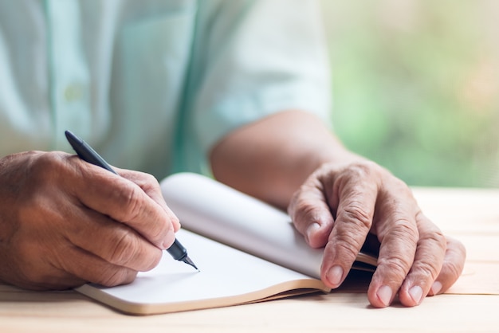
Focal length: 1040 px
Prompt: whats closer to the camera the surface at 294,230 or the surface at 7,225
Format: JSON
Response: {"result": "surface at 7,225"}

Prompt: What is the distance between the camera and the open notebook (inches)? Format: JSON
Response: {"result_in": 28}

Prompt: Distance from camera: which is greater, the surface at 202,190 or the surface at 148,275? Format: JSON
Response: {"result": "surface at 202,190"}

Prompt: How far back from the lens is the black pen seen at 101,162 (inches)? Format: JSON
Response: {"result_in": 25}

